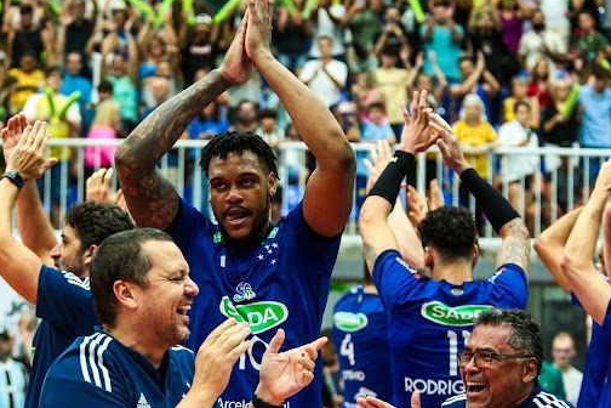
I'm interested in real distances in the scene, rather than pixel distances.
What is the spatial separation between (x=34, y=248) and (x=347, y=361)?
340 centimetres

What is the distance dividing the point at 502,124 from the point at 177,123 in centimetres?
1248

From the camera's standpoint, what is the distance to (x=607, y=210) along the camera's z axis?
7827 mm

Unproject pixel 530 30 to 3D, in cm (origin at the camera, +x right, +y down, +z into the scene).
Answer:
(348, -267, 2044)

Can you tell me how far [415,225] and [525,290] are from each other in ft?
7.44

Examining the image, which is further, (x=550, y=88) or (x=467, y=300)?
(x=550, y=88)

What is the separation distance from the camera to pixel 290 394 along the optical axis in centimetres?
498

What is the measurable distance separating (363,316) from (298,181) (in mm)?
6247

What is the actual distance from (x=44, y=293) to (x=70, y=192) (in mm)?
10785

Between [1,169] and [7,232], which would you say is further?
[1,169]

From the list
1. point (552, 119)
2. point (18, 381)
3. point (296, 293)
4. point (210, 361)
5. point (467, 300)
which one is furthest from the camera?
point (552, 119)

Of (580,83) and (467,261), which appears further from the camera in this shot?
(580,83)

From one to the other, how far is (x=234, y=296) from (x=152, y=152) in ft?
2.56

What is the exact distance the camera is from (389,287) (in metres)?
7.31

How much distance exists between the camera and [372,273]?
7497 millimetres

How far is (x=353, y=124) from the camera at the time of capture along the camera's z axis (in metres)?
17.6

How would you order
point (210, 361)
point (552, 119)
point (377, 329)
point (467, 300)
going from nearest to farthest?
point (210, 361) → point (467, 300) → point (377, 329) → point (552, 119)

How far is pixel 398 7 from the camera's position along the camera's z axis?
67.2 feet

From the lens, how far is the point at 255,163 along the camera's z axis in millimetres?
6129

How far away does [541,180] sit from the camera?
1681 cm

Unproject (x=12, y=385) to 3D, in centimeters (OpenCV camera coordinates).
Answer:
(-331, 205, 1483)

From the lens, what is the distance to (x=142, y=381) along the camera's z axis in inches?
189

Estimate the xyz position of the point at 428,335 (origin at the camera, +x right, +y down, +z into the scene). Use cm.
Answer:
(68, 73, 732)
